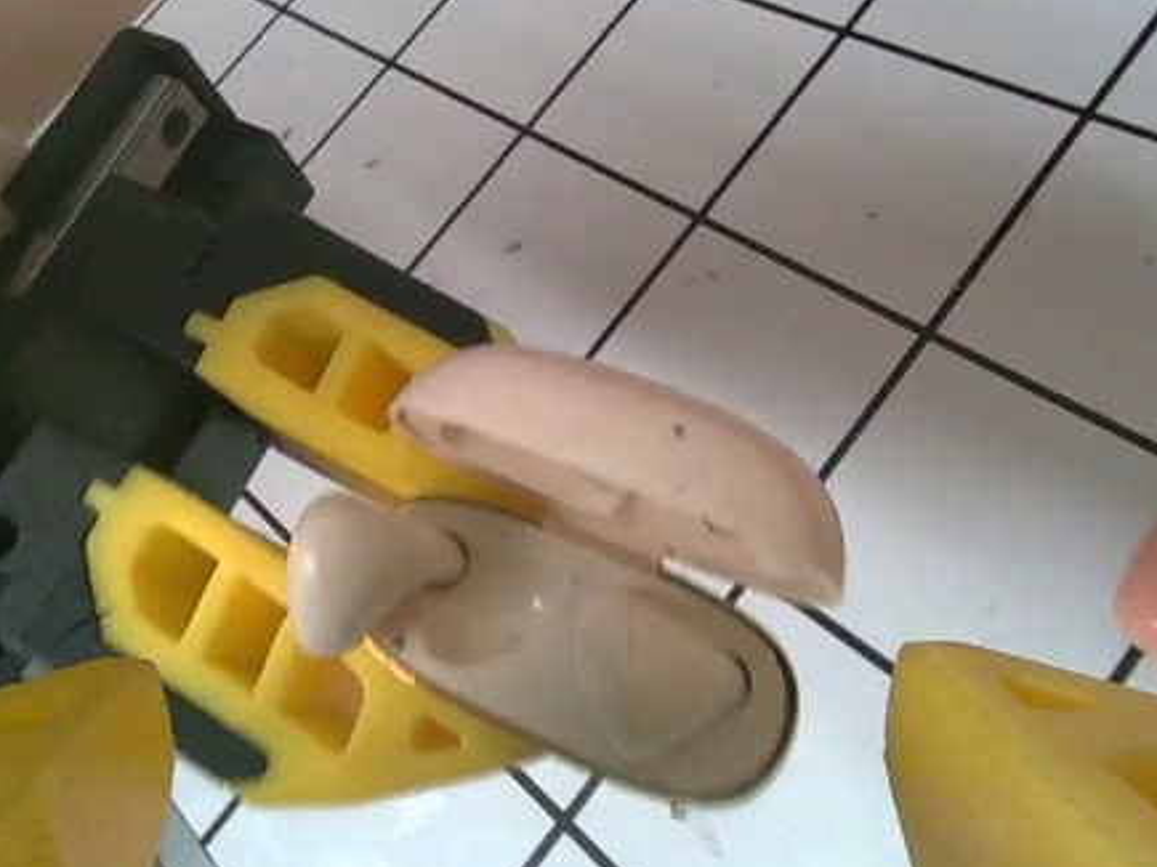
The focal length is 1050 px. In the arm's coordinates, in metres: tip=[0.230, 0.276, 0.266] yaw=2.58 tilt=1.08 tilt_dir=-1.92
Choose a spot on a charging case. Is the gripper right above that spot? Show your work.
Charging case: pixel (621, 668)
Going straight down, the gripper lands at: (599, 750)
Offset right in the picture ≈ 0.004 m
Offset up in the picture ≈ 0.007 m
Picture right, in the arm's axes = (cos(yaw), sin(yaw)) = (cos(2.58), sin(2.58)) = (-0.846, 0.533)
Picture up, in the arm's axes = (-sin(yaw), cos(yaw)) = (-0.533, -0.846)
Move = offset right * picture right + offset up * picture up = 0.004 * (-0.846, 0.533) + 0.007 * (-0.533, -0.846) = (-0.007, -0.004) m
New position = tip + move = (0.230, 0.276) + (-0.007, -0.004) = (0.223, 0.272) m
Length of the move = sqrt((-0.007)^2 + (-0.004)^2) = 0.008 m
Lined up (within 0.02 m)? 0.008 < 0.02, so yes
